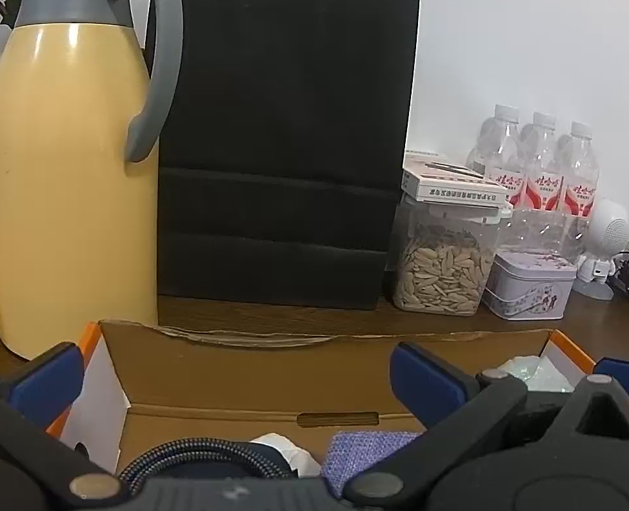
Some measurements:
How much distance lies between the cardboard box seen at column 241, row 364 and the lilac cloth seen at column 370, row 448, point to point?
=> ~10.5 centimeters
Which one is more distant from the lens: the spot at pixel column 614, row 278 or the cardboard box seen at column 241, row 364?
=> The spot at pixel column 614, row 278
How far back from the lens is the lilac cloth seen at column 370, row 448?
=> ~22.7 centimeters
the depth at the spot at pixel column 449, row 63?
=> ~54.1 centimeters
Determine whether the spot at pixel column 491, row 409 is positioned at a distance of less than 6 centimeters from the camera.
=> No
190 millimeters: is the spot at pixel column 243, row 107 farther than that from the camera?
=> Yes
